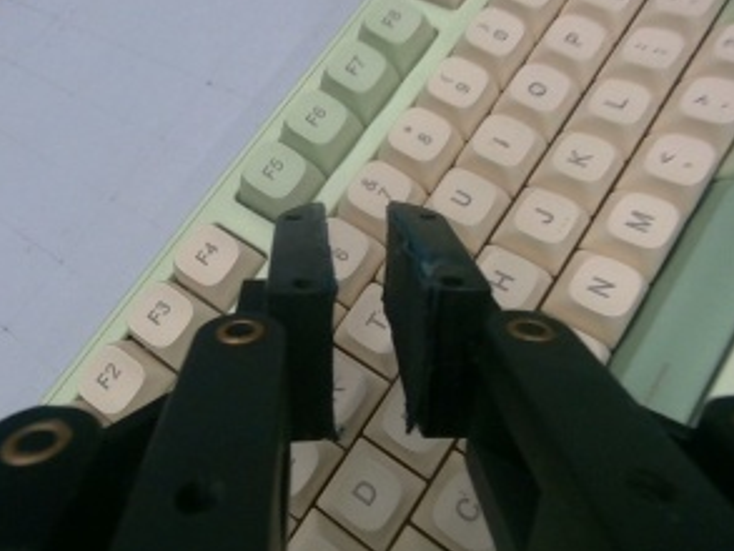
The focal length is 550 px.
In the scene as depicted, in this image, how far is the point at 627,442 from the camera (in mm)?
58

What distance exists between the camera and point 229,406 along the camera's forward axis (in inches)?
2.35

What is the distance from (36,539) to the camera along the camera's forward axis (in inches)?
1.74

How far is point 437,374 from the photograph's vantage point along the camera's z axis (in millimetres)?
85

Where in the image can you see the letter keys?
[552,174]

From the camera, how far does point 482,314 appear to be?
0.083 metres
